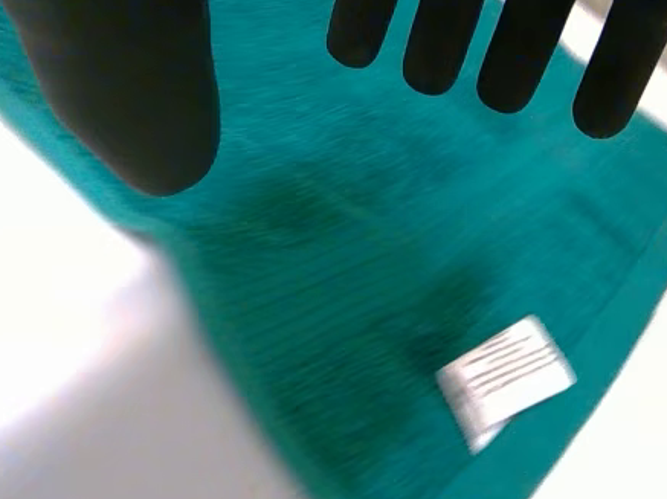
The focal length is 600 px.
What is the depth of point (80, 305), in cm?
17.7
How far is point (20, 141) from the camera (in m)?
0.21
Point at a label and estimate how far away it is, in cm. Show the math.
Pixel: (504, 376)
Endpoints: (480, 345), (522, 411)
Size in the image = √((522 − 480)² + (411 − 345)²) = 78 px
True size ≈ 2.6 cm
Distance = focal length × true size ÷ size in the image = 600 × 2.6 ÷ 78 = 20.0 cm
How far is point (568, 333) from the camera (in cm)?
24.5
